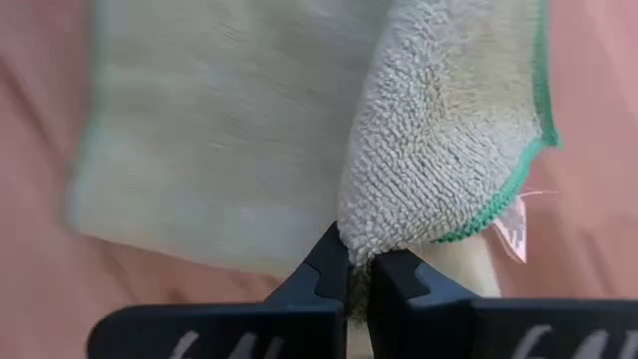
* **depth at the towel @ (439, 170):** 9.4 centimetres
* **depth difference (pixel (438, 120) farther than pixel (581, 331)):** 6.2 centimetres
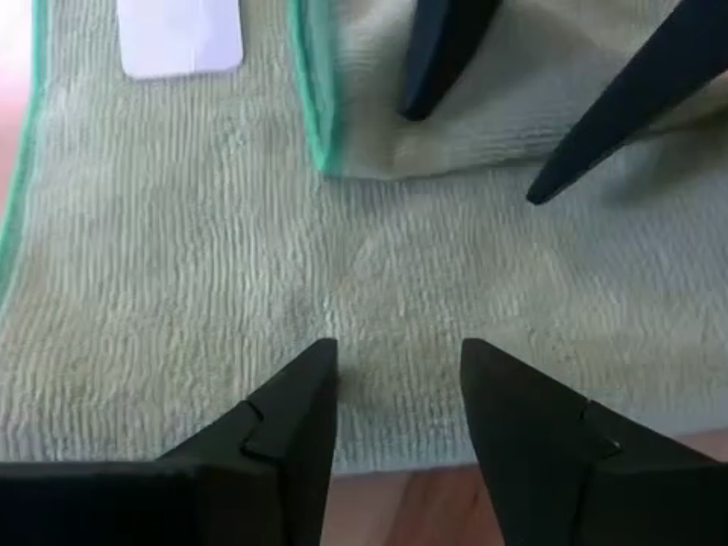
* **depth at the white tag @ (179, 34):** 15.3 centimetres
* **depth difference (pixel (681, 334) farther than pixel (542, 439)):** 5.9 centimetres
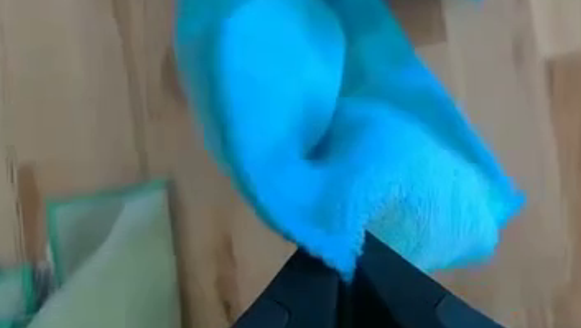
* **depth at pixel (484, 22):** 27.8 centimetres
